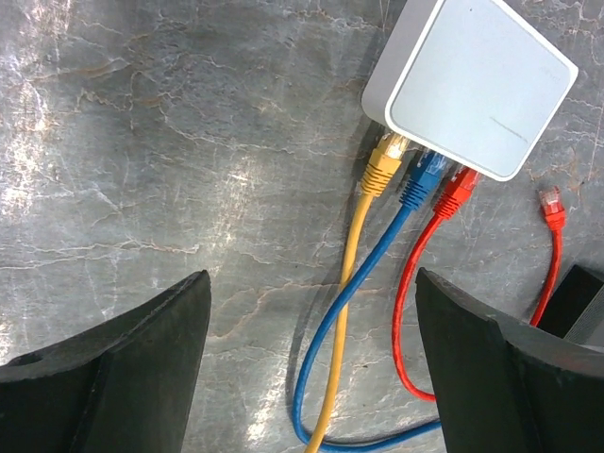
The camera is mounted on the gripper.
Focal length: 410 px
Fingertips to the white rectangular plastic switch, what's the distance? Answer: 11.6 cm
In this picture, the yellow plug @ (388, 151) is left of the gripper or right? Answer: right
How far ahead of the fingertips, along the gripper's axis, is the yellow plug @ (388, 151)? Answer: 7.4 cm
